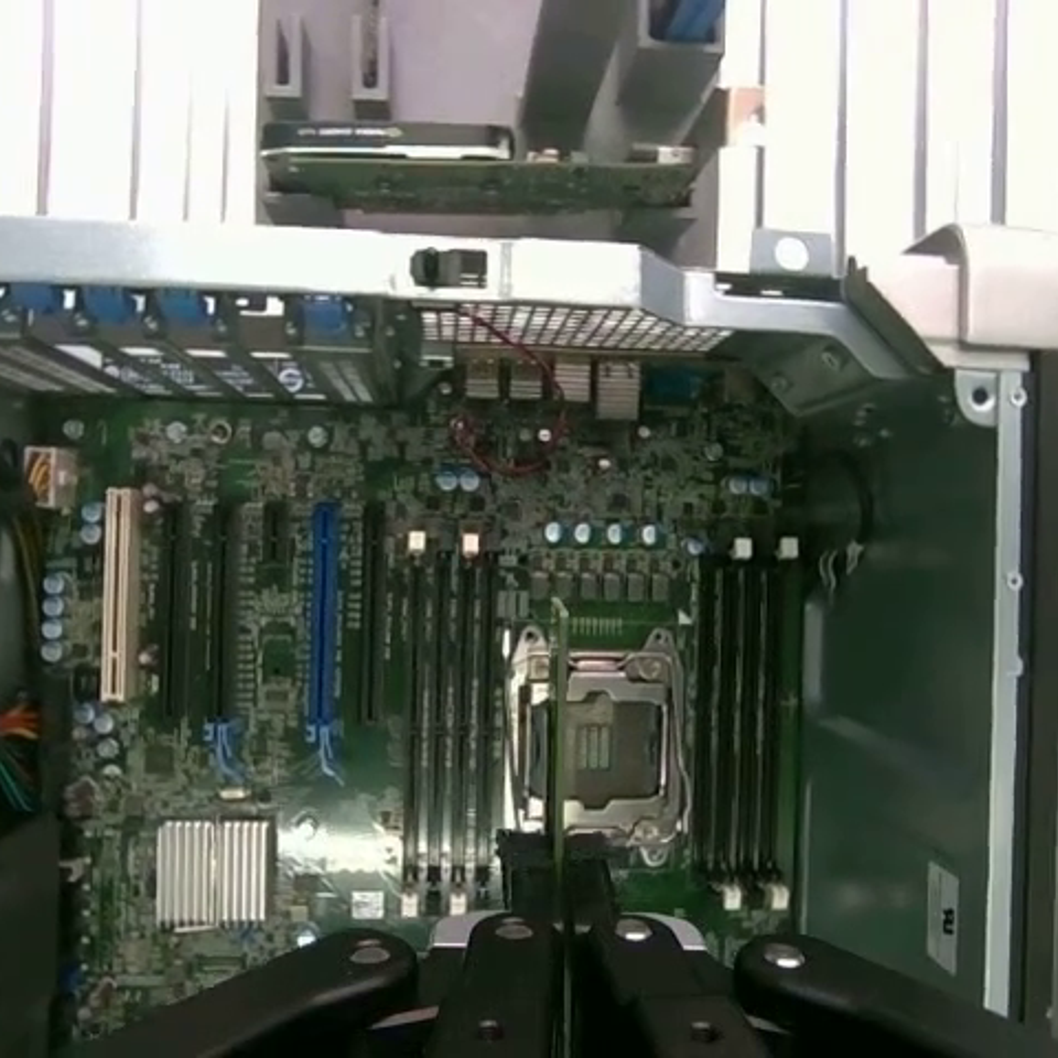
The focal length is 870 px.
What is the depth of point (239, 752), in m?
0.36
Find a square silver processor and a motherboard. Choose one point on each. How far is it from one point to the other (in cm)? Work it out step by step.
Square silver processor: pixel (212, 865), depth ≈ 35.7 cm
Motherboard: pixel (325, 618), depth ≈ 35.8 cm
Gap across the image ≈ 11.2 cm
Depth gap = 35.8 − 35.7 = 0.1 cm
Total distance = √(gap across the image² + depth gap²) = √(11.2² + 0.1²) = 11.2 cm
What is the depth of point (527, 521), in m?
0.37
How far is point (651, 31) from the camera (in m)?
0.35
